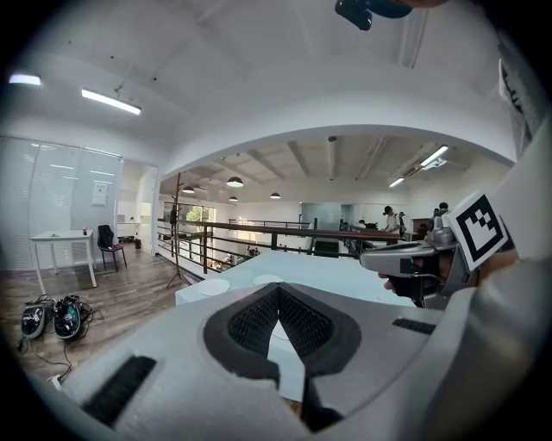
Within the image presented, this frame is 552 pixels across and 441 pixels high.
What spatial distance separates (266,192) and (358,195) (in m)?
4.470

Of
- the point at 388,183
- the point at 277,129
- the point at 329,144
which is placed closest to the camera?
the point at 277,129

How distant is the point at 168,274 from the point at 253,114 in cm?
304.8

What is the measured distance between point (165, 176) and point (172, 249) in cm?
190.5

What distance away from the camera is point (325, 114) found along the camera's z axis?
1.194 metres

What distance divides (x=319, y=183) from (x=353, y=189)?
163.3 centimetres

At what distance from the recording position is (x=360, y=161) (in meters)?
4.367

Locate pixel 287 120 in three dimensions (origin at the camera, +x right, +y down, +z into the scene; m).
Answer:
(0.138, -1.229, 1.374)

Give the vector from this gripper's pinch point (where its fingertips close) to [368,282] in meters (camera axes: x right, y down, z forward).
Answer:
(0.516, 0.306, 0.499)

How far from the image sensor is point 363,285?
0.590m

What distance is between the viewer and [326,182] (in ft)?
19.679

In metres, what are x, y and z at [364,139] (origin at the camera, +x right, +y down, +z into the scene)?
(2.588, -2.359, 3.062)

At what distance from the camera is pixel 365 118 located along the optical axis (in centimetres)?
102.1

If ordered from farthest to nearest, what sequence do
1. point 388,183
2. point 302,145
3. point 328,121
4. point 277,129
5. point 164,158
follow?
point 388,183 > point 302,145 > point 164,158 > point 277,129 > point 328,121

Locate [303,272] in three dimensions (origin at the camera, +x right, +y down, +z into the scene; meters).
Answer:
(0.171, 0.339, 0.794)

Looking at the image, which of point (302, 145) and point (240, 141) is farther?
point (302, 145)

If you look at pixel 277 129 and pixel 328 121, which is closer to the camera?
pixel 328 121

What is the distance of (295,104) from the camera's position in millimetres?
1344

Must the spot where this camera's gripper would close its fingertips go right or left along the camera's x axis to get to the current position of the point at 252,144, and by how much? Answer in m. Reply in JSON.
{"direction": "left", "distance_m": 0.341}

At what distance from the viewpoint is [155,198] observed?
2.596 meters

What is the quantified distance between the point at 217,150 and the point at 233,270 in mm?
1886

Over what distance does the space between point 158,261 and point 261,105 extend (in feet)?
12.155

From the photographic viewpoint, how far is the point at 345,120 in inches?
43.59

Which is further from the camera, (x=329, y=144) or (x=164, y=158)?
(x=329, y=144)

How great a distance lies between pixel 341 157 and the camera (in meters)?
4.385

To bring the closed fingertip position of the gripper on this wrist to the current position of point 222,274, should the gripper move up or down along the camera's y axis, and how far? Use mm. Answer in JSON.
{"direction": "down", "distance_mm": 261}

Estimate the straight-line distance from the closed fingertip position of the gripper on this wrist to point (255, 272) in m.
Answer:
0.721
